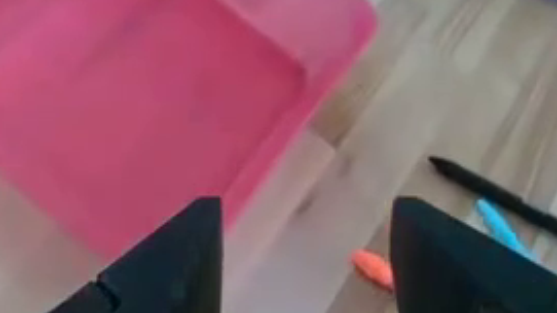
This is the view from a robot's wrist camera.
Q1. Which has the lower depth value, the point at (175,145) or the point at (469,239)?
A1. point at (469,239)

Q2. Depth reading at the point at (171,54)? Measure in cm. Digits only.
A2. 38.2

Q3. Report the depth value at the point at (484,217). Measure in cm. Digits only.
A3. 41.1

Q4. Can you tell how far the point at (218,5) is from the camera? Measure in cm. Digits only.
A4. 40.7

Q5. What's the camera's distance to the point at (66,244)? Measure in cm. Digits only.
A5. 32.4

